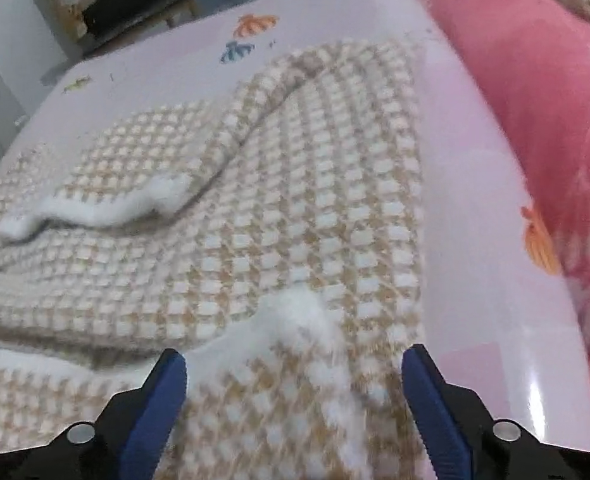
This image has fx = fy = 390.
Input: From where this photo was taken, how far away is the spot at (375,56)?
Output: 205 mm
Input: I'm trying to figure out if the spot at (131,399) or the spot at (380,270) is closer to the camera. Which?
Output: the spot at (131,399)
Input: What is the Euclidean distance between the spot at (375,56) and the spot at (131,399)?
Output: 207 mm
Input: Compare the depth of the spot at (521,279) and the spot at (377,25); which is closer to the camera?
Output: the spot at (521,279)
Input: Tell me the distance between the spot at (380,270) and the spot at (439,198).
Output: 58 mm
Input: Could you estimate how far the spot at (309,302) is from the camera?
Output: 134 mm
Input: What is the Euclidean distance between the spot at (521,279) and the spot at (377,25)?
Output: 276 mm
Input: distance camera the spot at (439,198)
Output: 176 mm
